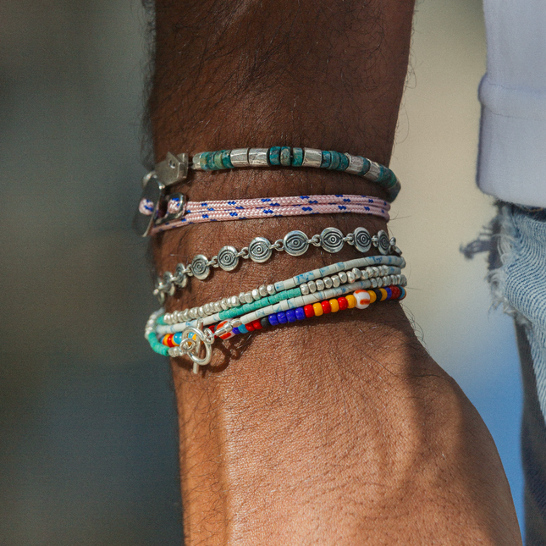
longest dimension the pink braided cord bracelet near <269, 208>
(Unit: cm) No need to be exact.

6cm

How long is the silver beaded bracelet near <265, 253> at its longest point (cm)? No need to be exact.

6cm

